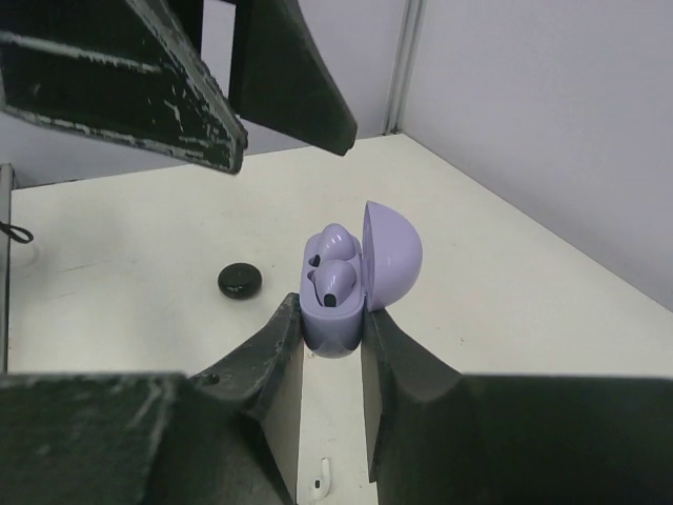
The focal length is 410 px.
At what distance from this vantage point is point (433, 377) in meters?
0.076

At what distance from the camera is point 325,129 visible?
7.52 inches

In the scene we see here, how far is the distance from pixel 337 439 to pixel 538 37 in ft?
2.066

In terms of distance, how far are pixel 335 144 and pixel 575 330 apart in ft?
1.383

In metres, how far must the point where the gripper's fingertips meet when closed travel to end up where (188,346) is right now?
0.297

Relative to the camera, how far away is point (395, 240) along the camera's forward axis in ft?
0.409

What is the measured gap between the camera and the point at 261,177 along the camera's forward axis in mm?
675

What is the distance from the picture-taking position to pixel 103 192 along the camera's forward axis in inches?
23.31

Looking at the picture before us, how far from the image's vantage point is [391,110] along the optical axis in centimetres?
91.8

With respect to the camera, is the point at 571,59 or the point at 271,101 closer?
the point at 271,101

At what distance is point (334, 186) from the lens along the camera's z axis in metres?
0.676

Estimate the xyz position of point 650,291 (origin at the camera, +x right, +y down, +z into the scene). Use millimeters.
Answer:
(432, 51, 560)

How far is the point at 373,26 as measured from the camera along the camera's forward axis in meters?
0.788

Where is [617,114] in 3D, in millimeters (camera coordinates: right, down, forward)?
(375, -189, 543)

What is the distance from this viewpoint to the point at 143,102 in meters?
0.125

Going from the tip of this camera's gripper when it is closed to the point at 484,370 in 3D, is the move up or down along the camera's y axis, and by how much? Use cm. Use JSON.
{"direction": "down", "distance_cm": 10.0}

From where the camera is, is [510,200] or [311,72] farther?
[510,200]

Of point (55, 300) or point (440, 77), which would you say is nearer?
point (55, 300)

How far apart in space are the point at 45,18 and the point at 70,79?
17 millimetres

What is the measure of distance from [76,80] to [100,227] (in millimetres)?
454

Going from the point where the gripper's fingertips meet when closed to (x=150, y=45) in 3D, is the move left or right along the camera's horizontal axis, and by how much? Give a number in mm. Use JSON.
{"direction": "left", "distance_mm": 52}

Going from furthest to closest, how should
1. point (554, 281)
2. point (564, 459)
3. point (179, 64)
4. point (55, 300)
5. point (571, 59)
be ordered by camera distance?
point (571, 59) > point (554, 281) > point (55, 300) > point (179, 64) > point (564, 459)

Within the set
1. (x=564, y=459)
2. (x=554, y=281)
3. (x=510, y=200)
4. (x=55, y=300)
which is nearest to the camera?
(x=564, y=459)

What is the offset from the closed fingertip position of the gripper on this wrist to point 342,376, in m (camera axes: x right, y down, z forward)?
(0.005, 0.098, 0.243)

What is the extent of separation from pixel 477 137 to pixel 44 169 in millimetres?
743

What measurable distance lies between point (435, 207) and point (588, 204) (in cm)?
22.3

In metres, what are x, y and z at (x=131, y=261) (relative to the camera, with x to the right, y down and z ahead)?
(-0.246, 0.007, 0.485)
